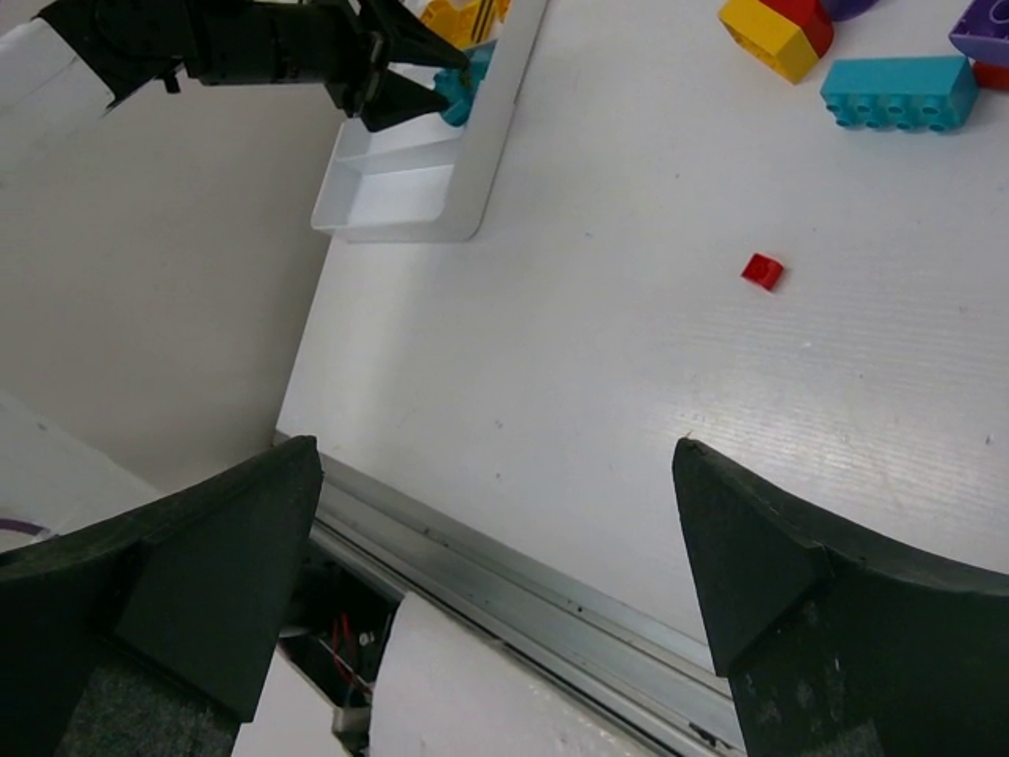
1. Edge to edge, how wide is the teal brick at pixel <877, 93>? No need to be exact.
about 0.03 meters
